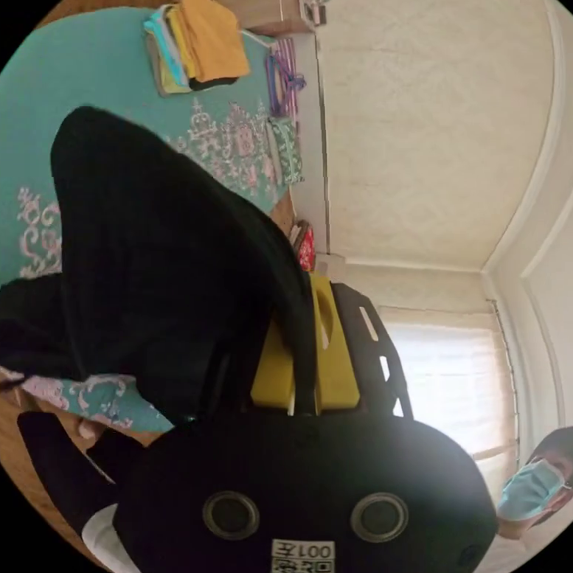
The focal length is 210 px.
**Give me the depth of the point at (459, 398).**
1.17 meters.

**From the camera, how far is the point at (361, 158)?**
1.33 meters.

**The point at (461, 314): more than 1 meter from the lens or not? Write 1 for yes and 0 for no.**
1

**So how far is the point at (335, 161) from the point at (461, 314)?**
1.91 meters.

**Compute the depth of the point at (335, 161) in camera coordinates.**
1.41 meters.

